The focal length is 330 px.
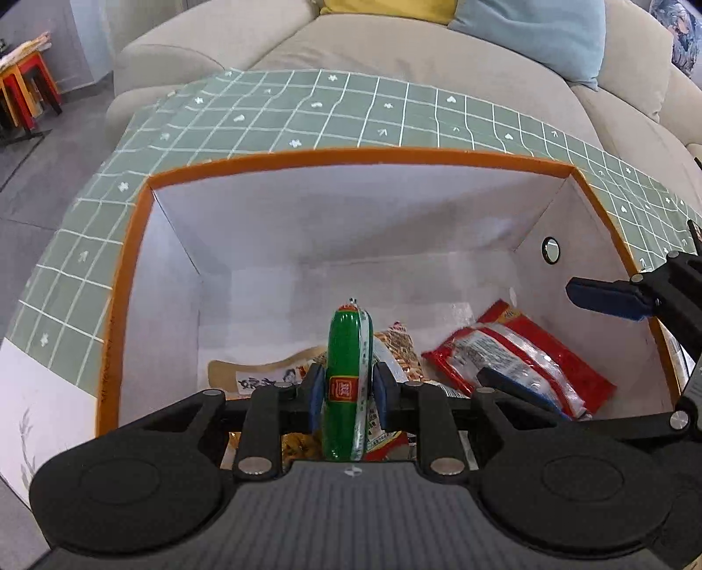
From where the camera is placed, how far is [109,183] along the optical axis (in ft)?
0.999

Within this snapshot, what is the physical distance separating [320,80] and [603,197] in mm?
461

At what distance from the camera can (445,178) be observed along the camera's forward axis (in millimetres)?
195

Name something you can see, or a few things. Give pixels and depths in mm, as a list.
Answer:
- beige sofa (395, 48): 507 mm
- green grid-patterned cloth (307, 114): 377 mm
- green sausage stick (347, 377): 143 mm

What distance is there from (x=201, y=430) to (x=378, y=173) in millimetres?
164

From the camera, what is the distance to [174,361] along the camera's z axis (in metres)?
0.179

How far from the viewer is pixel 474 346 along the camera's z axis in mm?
202

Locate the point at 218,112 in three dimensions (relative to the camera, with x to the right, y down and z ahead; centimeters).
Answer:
(-18.6, -25.1, 37.7)

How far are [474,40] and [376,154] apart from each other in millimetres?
747

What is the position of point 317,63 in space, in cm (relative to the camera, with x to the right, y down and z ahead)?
(-6.0, -39.0, 45.7)

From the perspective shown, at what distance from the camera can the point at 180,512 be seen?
1.67 inches

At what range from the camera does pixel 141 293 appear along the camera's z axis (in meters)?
0.145

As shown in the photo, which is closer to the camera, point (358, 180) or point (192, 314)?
point (358, 180)

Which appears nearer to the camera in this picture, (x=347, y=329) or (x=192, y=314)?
(x=347, y=329)

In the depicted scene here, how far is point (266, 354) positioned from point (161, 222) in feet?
0.380

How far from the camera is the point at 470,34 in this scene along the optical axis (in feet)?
1.998

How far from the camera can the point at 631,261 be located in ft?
0.494
